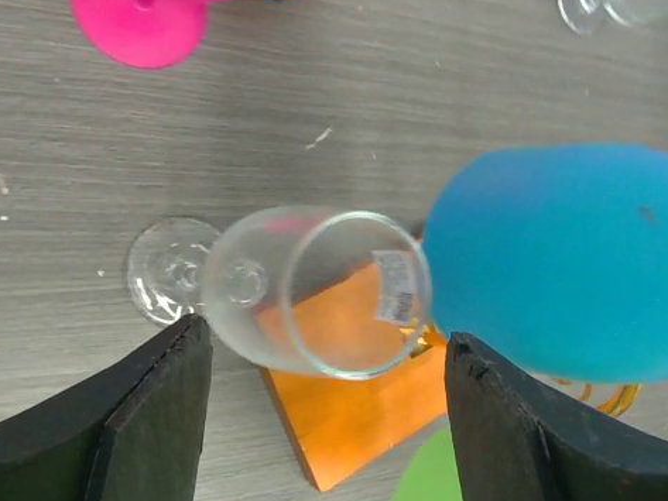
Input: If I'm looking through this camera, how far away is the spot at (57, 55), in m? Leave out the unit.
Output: 0.333
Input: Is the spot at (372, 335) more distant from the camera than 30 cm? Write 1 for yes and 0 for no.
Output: 0
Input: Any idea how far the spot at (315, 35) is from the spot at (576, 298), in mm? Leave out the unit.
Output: 292
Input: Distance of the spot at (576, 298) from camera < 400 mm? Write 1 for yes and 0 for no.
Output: 1
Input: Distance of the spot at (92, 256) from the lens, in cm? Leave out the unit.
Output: 34.1
